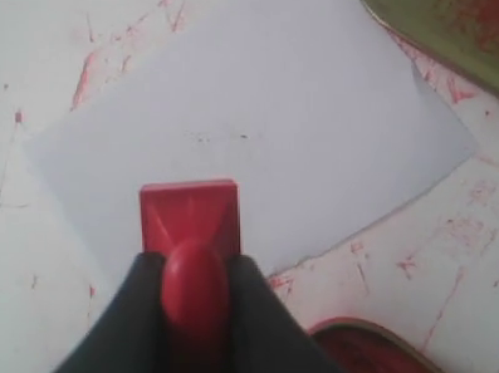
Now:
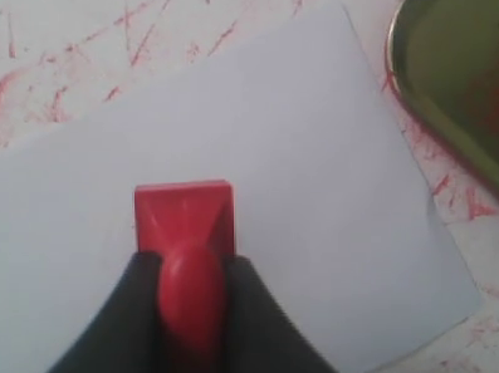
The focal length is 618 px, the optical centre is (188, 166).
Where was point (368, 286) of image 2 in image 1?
[374, 167]
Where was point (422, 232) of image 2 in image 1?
[414, 119]
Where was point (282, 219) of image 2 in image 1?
[297, 124]
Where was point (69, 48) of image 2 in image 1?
[129, 28]
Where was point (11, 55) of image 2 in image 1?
[91, 40]
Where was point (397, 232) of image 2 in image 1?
[392, 122]
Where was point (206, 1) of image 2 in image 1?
out of view
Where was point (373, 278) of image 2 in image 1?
[377, 160]
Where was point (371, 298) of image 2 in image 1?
[377, 175]
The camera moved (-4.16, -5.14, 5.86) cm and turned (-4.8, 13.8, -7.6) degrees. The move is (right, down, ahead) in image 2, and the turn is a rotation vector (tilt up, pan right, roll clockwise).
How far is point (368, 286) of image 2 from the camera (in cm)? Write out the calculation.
Same point in image 1: (374, 167)
Lens distortion: small
Without the rotation = (374, 167) rotated by (4.8, -13.8, 7.6) degrees = (222, 130)
Parallax in y = 130 - 286 = -156 px
Pixels from centre = 130 - 166 = -36 px
Depth = (focal length * move down - pixels from centre * move ahead) / parallax = (618 * (-5.14) - (-36) * 5.86) / (-156) = (-3176.52 - (-210.96)) / (-156) = -2965.56 / (-156) = 19.0 cm
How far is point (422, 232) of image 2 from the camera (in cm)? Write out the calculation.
Same point in image 1: (414, 119)
Lens distortion: small
Without the rotation = (414, 119) rotated by (4.8, -13.8, 7.6) degrees = (265, 90)
Parallax in x = 265 - 422 = -157 px
Pixels from centre = 265 - 188 = 77 px
Depth = (focal length * move right - pixels from centre * move ahead) / parallax = (618 * (-4.16) - 77 * 5.86) / (-157) = (-2570.88 - 451.22) / (-157) = -3022.1 / (-157) = 19.2 cm
